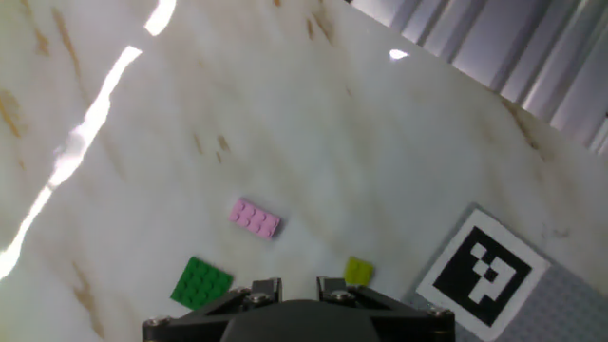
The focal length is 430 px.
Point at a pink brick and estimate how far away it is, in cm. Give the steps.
Position in the image: (258, 221)
Edge pixels: (232, 208), (275, 230)
Size in pixels = sqrt((275 - 232)^2 + (230 - 208)^2) = 48 px
Actual size: about 3.2 cm
Distance from the camera = focal length * actual size / size in pixels = 430 * 3.2 / 48 = 28.7 cm
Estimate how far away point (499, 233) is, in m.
0.298
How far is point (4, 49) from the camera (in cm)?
29.2
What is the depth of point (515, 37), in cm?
30.0
